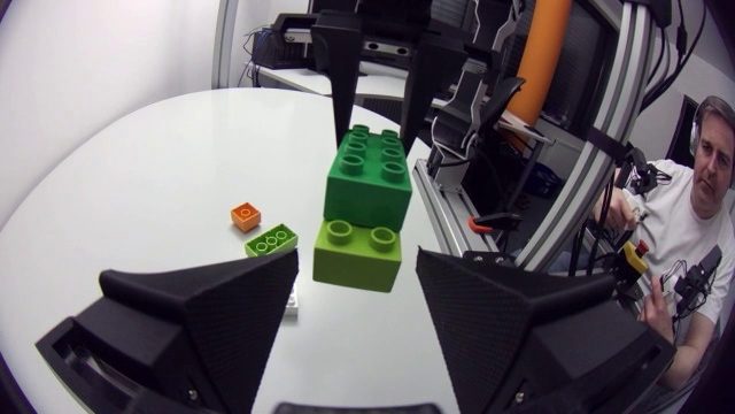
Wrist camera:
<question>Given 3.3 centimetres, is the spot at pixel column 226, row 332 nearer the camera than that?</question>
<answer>nope</answer>
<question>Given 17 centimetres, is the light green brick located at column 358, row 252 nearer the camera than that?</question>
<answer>yep</answer>
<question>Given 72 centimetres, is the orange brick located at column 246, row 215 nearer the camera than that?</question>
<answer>yep</answer>
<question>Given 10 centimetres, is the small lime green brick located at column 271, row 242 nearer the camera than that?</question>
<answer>nope</answer>
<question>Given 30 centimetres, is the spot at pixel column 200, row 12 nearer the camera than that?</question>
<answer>nope</answer>
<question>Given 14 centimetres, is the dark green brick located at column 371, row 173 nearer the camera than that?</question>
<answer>yep</answer>
